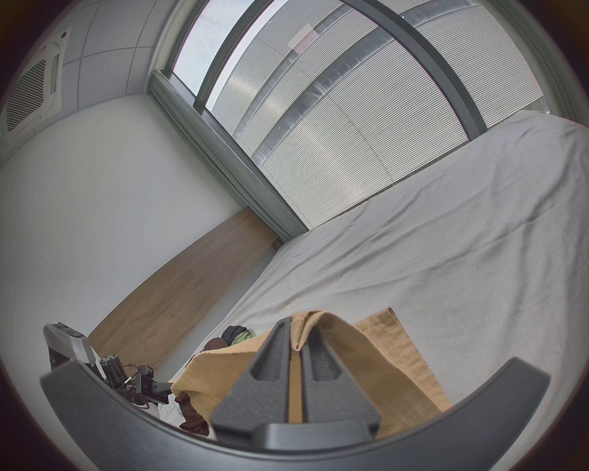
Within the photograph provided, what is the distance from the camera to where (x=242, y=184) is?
3.971 ft

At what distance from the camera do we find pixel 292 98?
821mm

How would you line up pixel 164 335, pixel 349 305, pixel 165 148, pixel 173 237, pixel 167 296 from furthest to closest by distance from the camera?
pixel 165 148 → pixel 173 237 → pixel 167 296 → pixel 164 335 → pixel 349 305

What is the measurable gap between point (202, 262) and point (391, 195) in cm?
117.5

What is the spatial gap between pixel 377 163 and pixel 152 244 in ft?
5.030

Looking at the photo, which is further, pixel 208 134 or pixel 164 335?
pixel 208 134

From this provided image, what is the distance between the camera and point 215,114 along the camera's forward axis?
3.780 ft

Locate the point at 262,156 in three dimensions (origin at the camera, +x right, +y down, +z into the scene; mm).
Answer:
(-240, -631, 1154)

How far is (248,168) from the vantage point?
1166 mm

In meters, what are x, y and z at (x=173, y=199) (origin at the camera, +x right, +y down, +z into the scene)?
(-0.931, -0.288, 1.035)

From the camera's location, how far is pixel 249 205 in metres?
1.312

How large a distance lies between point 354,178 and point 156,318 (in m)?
1.462

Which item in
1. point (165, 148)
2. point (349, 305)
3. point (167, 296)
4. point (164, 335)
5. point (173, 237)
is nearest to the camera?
point (349, 305)

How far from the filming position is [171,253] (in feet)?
2.964

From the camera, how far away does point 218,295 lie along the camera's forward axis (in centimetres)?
92.3

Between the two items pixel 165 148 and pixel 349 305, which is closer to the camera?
pixel 349 305

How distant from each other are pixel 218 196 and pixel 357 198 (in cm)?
113.5

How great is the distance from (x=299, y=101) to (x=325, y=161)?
42.8cm

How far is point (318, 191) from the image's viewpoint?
1124 millimetres

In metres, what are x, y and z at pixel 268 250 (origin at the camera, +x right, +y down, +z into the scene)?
(-0.206, 0.112, 1.312)

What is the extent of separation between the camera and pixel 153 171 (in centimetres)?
98.3

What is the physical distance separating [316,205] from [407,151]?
722mm
